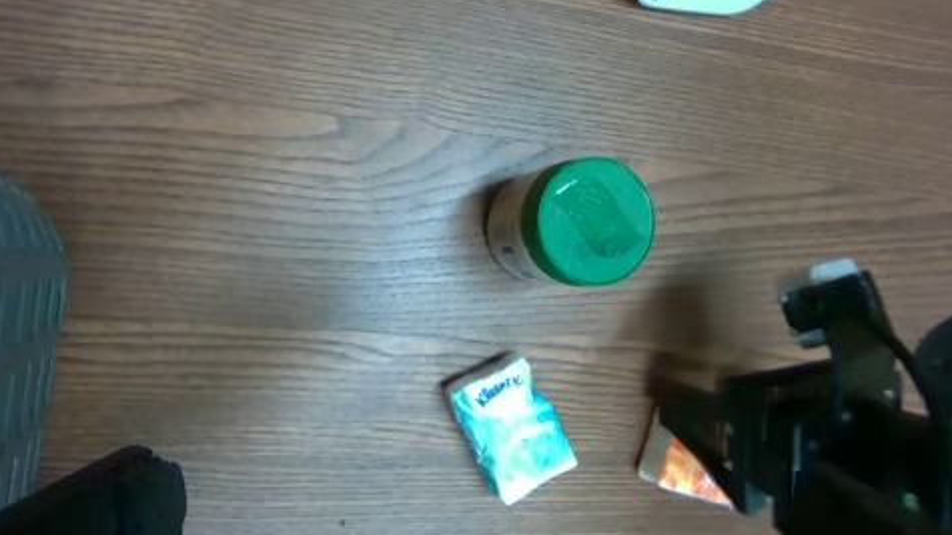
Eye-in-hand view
- Need depth of the teal pouch at <506, 415> from the camera. Reply in plain English.
- Roughly 0.369 m from the viewpoint.
- Not the length, the width: how wide is the teal pouch at <506, 415>? Reply in plain English.
- My estimate is 0.051 m.
- What's the physical length of the teal pouch at <506, 415>? Reply in plain English.
- Maybe 0.077 m.
